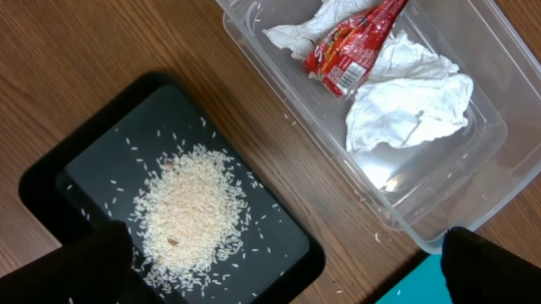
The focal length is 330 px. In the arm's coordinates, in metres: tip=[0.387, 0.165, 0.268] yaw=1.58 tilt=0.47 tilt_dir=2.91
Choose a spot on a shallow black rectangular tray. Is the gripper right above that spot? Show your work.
Shallow black rectangular tray: pixel (40, 184)
Going straight down, the gripper lands at: (257, 154)
Offset right in the picture ~ -0.221 m
Offset up in the picture ~ -0.029 m
Picture right, in the arm's axes = (cos(yaw), sin(yaw)) = (cos(1.58), sin(1.58)) = (-0.009, 1.000)
Picture up, in the arm's axes = (-sin(yaw), cos(yaw)) = (-1.000, -0.009)
Move = offset right * picture right + offset up * picture up = -0.221 * (-0.009, 1.000) + (-0.029) * (-1.000, -0.009) = (0.031, -0.221) m
Target = tip + move = (0.387, 0.165) + (0.031, -0.221) = (0.418, -0.056) m
Length of the move = sqrt(0.031**2 + (-0.221)**2) = 0.223 m
Lined up (within 0.02 m)? 0.223 >= 0.02, so no
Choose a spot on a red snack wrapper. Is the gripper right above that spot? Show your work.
Red snack wrapper: pixel (356, 33)
Going straight down, the gripper lands at: (257, 154)
Offset right in the picture ~ 0.099 m
Offset up in the picture ~ 0.129 m
Picture right, in the arm's axes = (cos(yaw), sin(yaw)) = (cos(1.58), sin(1.58)) = (-0.009, 1.000)
Picture up, in the arm's axes = (-sin(yaw), cos(yaw)) = (-1.000, -0.009)
Move = offset right * picture right + offset up * picture up = 0.099 * (-0.009, 1.000) + 0.129 * (-1.000, -0.009) = (-0.130, 0.098) m
Target = tip + move = (0.387, 0.165) + (-0.130, 0.098) = (0.257, 0.263) m
Length of the move = sqrt((-0.130)**2 + 0.098**2) = 0.163 m
Lined up (within 0.02 m)? 0.163 >= 0.02, so no
